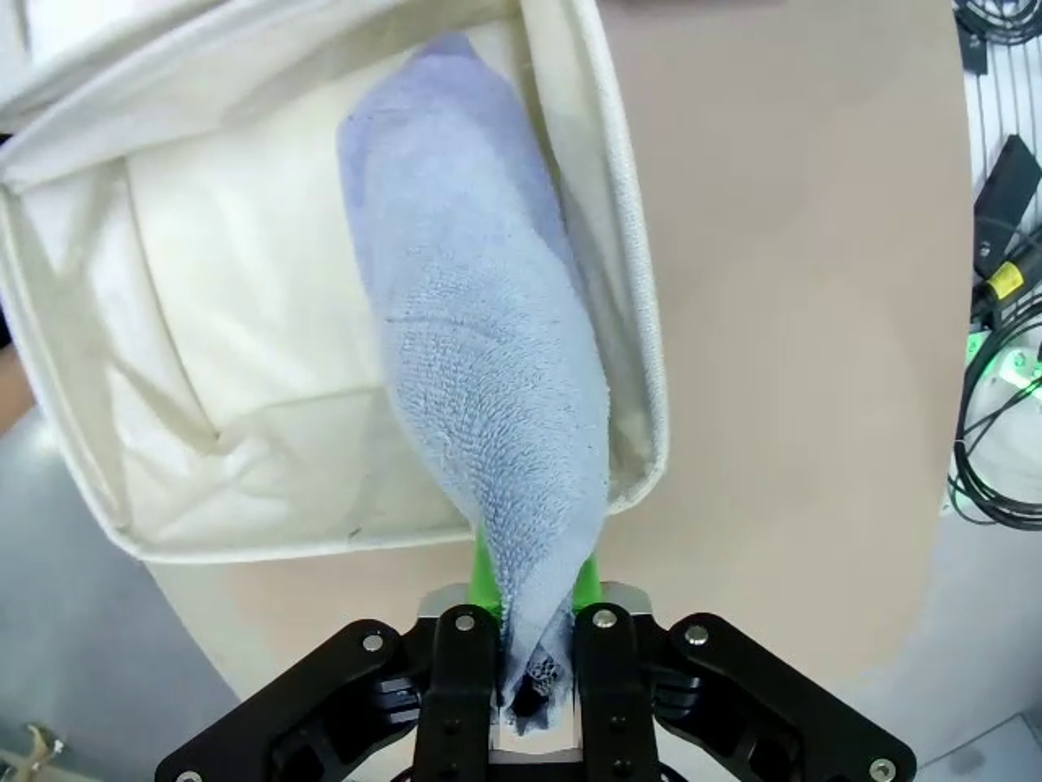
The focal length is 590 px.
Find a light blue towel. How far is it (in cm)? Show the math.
Position in the image: (494, 370)
Endpoints: (395, 405), (597, 353)
Size in pixels = √((597 − 395)² + (405 − 353)²) = 209 px
Physical size ≈ 5.4 cm
Depth = focal length × physical size / size in pixels = 590 × 5.4 / 209 = 15.2 cm
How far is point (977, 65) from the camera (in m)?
0.367
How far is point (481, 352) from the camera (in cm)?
14.5
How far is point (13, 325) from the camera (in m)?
0.207
